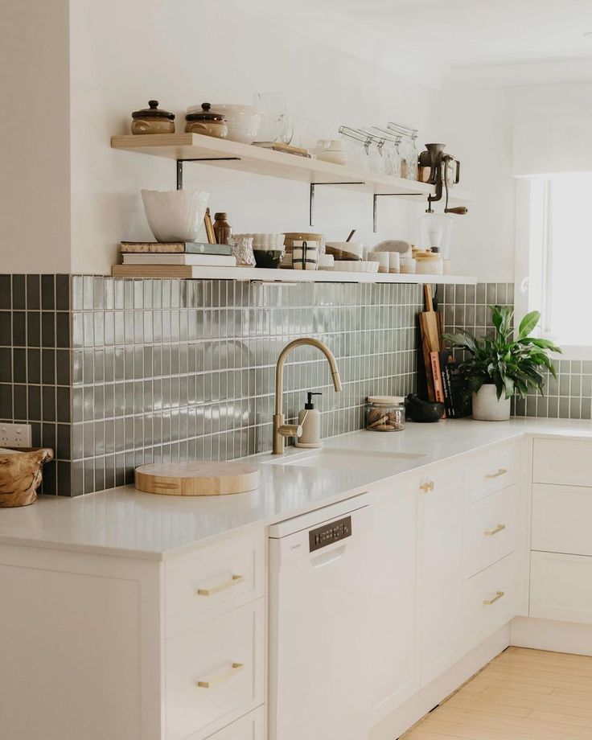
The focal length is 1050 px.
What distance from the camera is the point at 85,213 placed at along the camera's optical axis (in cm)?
284

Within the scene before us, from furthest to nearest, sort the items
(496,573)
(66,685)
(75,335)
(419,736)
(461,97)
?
(461,97) → (496,573) → (419,736) → (75,335) → (66,685)

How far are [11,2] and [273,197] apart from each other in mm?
1207

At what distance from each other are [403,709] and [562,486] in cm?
129

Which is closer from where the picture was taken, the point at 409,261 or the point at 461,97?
the point at 409,261

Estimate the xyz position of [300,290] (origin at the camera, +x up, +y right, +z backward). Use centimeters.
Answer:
(30, 2, -393)

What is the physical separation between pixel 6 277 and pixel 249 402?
3.36 ft

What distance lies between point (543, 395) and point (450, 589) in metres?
1.48

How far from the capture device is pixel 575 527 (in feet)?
14.4

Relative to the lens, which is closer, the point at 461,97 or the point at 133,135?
the point at 133,135

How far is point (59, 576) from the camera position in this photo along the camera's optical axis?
2373 millimetres

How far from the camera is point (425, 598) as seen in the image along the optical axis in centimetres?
360

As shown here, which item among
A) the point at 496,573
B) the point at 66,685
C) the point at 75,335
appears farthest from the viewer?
the point at 496,573

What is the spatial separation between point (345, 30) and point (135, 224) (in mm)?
1501

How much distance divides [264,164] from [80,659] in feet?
5.27

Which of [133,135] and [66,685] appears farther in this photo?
[133,135]

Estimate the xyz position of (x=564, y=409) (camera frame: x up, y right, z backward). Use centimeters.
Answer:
(-19, 126, -495)

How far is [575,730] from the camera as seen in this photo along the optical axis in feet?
11.9

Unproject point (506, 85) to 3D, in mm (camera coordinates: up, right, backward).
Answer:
(1337, 989, -4945)

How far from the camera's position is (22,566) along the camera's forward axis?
241 centimetres

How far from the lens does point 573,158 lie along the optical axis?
480 cm

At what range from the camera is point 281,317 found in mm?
3807

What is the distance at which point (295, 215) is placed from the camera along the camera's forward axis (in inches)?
153
